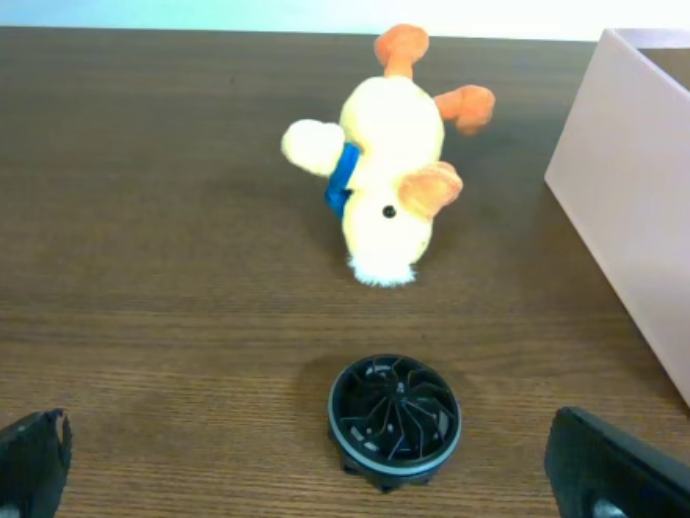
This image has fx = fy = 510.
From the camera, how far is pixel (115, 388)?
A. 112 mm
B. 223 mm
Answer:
B
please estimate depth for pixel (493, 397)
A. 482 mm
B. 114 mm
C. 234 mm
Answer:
C
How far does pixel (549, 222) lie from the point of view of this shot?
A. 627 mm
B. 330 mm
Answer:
B
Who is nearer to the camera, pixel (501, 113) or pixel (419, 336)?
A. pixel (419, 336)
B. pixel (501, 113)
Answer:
A
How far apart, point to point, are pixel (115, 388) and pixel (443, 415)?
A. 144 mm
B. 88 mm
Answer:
A
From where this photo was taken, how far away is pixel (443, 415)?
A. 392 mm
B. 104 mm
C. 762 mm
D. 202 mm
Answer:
D
